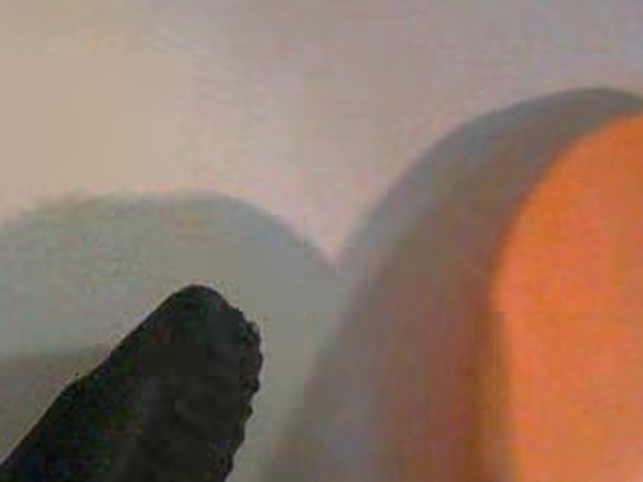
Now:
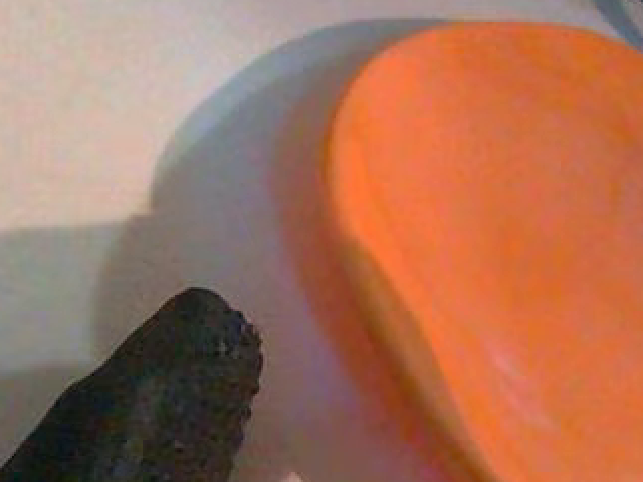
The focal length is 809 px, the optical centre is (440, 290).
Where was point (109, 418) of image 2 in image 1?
on the gripper
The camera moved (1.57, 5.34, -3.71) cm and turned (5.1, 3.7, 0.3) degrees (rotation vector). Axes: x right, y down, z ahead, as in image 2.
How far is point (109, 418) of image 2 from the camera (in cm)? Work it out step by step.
Match in image 1: it moves with the camera, so can't triangulate
Estimated depth: about 6.9 cm
